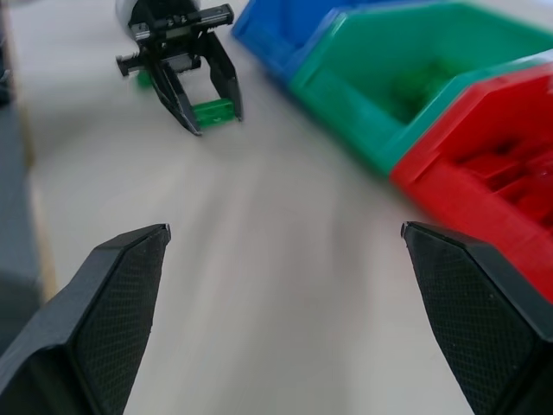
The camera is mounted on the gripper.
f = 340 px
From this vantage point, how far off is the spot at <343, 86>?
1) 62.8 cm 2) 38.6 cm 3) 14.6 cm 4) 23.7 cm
4

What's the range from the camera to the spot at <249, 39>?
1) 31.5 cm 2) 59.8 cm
1

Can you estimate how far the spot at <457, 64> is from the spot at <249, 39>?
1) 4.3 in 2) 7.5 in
2

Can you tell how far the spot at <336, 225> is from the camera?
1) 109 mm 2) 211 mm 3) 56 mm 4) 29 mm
2

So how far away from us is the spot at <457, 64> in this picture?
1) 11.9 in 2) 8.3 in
1

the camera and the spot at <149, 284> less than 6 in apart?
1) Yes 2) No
1

